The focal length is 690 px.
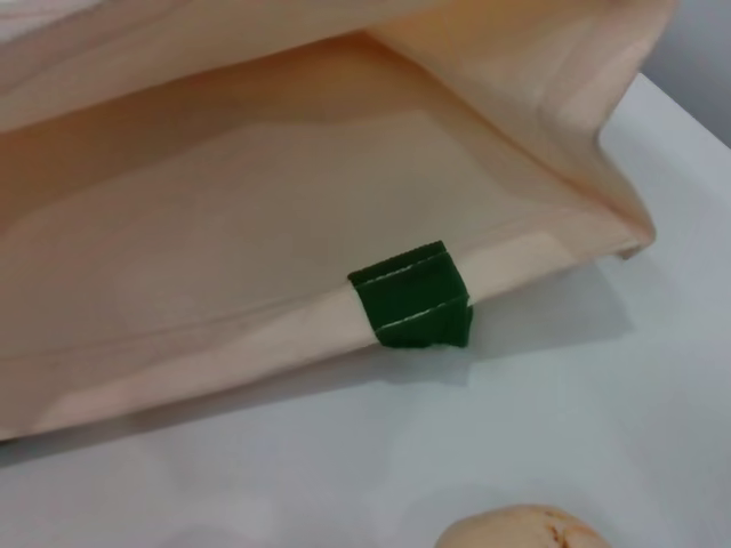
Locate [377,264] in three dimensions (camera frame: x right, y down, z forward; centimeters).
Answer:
(0.1, -0.4, 23.6)

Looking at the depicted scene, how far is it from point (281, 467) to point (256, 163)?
130 mm

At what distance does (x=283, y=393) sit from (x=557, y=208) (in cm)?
11.7

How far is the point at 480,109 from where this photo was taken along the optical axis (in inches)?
10.82

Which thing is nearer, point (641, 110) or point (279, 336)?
point (279, 336)

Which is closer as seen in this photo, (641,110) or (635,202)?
(635,202)

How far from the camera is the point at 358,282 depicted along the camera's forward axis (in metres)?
0.234

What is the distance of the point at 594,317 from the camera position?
263 mm

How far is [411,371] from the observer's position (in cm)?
24.2

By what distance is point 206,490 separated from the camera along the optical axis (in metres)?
0.211

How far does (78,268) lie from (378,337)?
0.372 ft

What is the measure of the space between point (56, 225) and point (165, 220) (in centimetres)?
4.0

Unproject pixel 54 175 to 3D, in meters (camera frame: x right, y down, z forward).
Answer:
(-0.128, -0.040, 0.281)

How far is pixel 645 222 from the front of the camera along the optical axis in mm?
229

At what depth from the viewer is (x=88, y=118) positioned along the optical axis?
0.305 m

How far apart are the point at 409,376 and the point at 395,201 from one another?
71 millimetres

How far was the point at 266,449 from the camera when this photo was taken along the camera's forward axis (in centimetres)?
22.1

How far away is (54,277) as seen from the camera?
0.248 m

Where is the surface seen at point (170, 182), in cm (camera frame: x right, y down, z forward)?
(-8.2, -3.8, 28.1)

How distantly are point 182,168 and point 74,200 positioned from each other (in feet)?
0.141
